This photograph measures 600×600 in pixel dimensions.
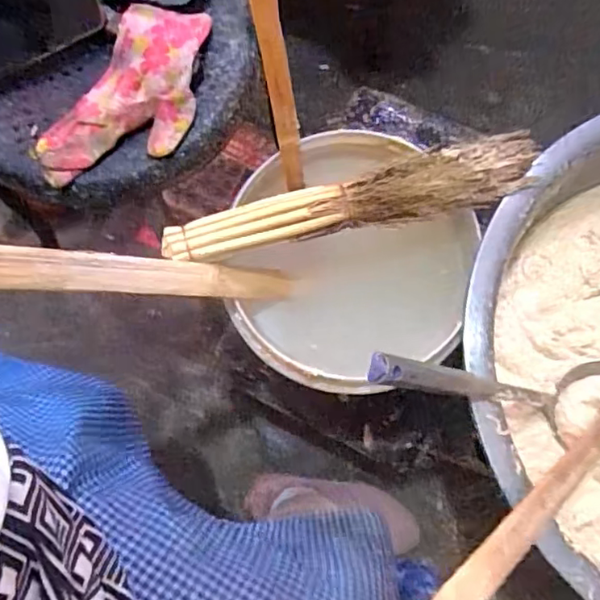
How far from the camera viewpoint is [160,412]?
0.889 metres

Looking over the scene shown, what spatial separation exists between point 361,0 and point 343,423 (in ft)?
2.454

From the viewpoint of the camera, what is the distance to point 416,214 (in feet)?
1.740

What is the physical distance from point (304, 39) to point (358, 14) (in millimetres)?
113

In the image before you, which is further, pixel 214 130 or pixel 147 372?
pixel 147 372

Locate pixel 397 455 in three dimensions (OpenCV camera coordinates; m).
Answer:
(0.129, 0.204, 0.754)

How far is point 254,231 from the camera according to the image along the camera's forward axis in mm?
513

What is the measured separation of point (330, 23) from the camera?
1065 millimetres

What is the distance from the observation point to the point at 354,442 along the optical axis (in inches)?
29.45

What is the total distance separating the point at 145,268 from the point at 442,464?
586mm

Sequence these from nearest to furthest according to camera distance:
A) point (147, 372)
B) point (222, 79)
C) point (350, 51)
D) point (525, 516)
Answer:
point (525, 516)
point (222, 79)
point (147, 372)
point (350, 51)

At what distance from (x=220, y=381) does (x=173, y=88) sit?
0.510 metres

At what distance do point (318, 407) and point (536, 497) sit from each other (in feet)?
1.091

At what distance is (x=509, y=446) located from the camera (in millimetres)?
505

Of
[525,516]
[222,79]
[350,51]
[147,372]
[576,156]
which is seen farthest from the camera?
[350,51]

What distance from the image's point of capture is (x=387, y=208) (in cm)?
52.4

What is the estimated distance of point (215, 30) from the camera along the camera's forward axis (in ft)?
1.661

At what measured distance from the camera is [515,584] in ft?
2.693

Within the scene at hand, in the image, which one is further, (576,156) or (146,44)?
(576,156)

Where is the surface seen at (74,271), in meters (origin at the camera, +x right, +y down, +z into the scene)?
(-0.164, -0.021, 0.418)

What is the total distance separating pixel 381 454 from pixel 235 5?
0.546 meters

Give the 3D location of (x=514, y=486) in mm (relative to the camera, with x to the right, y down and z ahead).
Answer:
(186, 162, 497)
